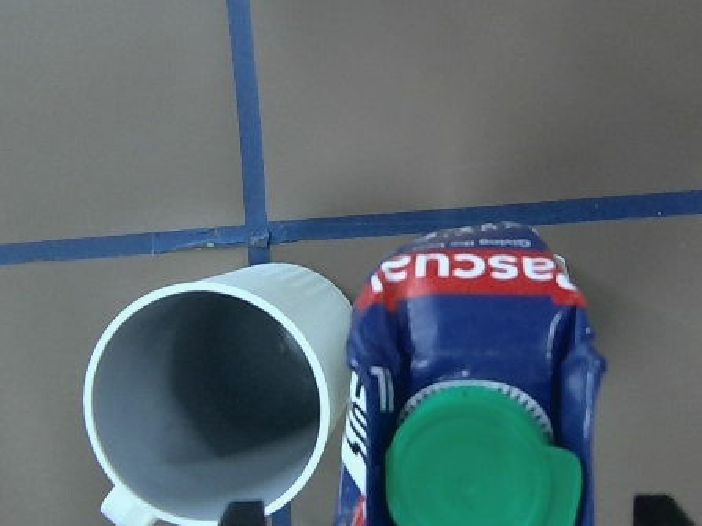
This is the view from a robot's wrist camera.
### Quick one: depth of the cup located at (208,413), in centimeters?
31.7cm, roughly.

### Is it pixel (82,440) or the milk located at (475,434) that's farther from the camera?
Pixel (82,440) is farther.

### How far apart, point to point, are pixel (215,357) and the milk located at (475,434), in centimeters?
That's roughly 21.3cm.

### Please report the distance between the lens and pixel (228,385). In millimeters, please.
Roughly 334mm.

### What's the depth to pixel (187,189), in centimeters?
Depth: 33.5cm.

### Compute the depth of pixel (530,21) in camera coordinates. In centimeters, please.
Roughly 29.9cm.

